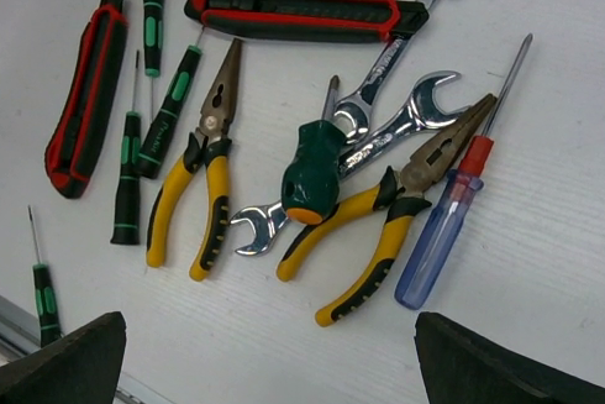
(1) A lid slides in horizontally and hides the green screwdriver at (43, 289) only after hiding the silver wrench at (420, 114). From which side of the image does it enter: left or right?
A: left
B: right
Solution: B
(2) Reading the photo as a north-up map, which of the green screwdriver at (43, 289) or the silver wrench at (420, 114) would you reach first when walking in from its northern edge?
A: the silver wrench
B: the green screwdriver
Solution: A
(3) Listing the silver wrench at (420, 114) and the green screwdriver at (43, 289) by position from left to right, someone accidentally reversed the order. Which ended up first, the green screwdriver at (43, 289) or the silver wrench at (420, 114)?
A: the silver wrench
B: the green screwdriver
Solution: A
